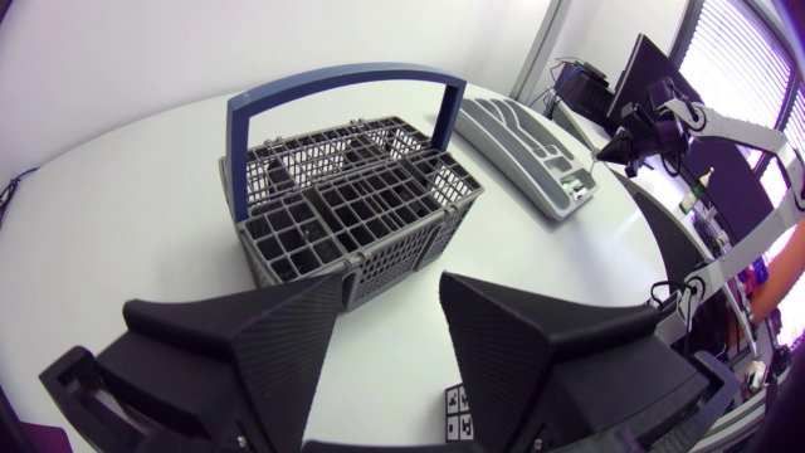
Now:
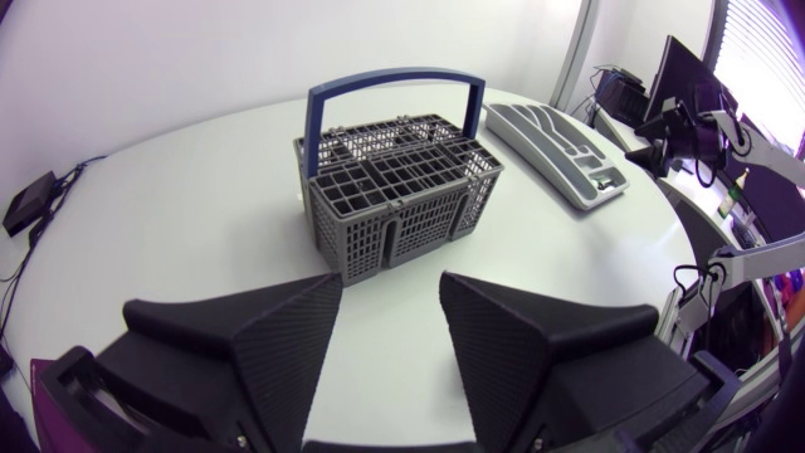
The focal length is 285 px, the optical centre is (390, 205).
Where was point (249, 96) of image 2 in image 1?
[183, 91]
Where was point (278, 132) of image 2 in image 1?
[208, 134]
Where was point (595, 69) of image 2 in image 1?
[557, 61]
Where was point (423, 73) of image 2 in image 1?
[392, 72]
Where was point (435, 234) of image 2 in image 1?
[400, 270]
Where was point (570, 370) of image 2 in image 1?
on the gripper
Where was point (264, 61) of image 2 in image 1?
[200, 50]
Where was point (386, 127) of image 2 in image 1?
[336, 137]
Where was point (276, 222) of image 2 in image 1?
[208, 255]
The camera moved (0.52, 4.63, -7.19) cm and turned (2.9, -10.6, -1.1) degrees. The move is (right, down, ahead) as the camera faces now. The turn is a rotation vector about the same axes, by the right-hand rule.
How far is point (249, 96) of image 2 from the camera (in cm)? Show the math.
In image 1: (183, 91)
Lens distortion: too large to triangulate
Estimated depth ≈ 62.5 cm
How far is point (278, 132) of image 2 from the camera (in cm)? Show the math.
In image 1: (208, 134)
Lens distortion: too large to triangulate
Estimated depth ≈ 55.5 cm
